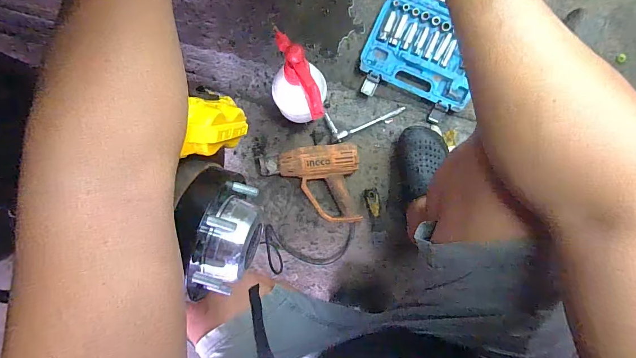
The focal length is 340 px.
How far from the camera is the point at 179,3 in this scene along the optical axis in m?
0.83

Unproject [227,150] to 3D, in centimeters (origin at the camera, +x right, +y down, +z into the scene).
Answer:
(-22.8, -7.2, 84.6)

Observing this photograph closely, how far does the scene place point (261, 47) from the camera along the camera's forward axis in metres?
0.84

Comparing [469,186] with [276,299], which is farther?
[276,299]

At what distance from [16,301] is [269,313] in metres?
0.42

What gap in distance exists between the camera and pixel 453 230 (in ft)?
1.39

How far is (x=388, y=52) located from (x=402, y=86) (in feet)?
0.29

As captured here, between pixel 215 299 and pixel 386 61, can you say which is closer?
pixel 215 299

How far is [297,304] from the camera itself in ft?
1.95

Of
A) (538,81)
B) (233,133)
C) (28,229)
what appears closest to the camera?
(28,229)

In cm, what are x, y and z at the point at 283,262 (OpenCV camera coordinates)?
(-8.9, 21.2, 85.7)

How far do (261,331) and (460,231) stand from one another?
14.55 inches

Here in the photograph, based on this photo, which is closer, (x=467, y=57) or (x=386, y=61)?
(x=467, y=57)

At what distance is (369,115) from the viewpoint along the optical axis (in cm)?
83.7

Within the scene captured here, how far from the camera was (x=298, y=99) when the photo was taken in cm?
72.3

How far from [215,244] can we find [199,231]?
0.077 feet

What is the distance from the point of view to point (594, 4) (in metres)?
0.78

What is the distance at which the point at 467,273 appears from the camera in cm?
41.4

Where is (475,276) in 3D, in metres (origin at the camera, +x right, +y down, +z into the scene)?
(0.191, 0.117, 0.405)

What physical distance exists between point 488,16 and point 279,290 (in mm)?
535

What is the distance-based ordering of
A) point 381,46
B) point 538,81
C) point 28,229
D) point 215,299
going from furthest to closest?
point 381,46 → point 215,299 → point 538,81 → point 28,229

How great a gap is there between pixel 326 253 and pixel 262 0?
25.57 inches

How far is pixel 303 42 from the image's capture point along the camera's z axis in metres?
0.82
